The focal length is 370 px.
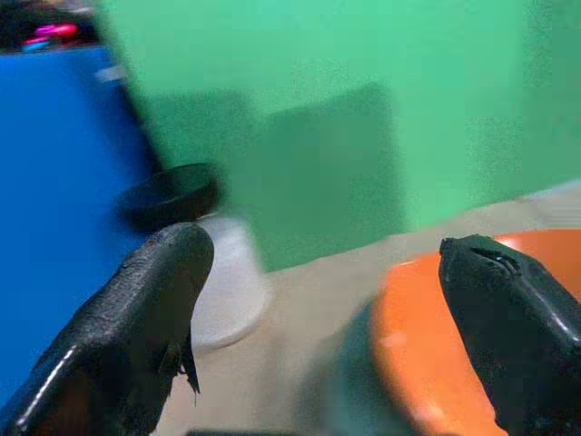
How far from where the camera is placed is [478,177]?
17.31 inches

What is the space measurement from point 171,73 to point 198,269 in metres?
0.291

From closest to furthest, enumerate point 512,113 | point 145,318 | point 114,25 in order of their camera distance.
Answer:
point 145,318
point 114,25
point 512,113

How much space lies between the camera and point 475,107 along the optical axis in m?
0.401

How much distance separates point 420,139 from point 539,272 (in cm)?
35.9

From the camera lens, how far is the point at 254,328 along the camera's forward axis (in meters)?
0.353

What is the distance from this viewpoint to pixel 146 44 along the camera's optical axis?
31.6cm

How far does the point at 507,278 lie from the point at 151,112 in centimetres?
33.8

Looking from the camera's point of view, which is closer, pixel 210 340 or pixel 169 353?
pixel 169 353

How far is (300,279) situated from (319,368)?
0.398 ft

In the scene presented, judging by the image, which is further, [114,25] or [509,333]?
[114,25]

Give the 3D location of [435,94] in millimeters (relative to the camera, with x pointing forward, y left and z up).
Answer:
(386, -148, 132)

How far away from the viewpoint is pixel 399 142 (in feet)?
1.316

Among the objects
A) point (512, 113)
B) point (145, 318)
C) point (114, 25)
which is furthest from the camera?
point (512, 113)

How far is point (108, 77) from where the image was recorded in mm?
357

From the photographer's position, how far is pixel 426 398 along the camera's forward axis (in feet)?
0.660

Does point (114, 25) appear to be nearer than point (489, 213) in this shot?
Yes

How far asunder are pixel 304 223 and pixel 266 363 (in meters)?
0.164

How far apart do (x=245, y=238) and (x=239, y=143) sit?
0.311 feet

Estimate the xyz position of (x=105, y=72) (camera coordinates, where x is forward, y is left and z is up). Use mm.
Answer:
(354, 185, 144)

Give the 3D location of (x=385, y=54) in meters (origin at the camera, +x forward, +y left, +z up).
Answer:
(0.359, -0.089, 0.163)

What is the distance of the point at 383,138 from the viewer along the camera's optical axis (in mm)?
396

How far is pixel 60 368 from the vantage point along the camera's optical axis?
5.4cm
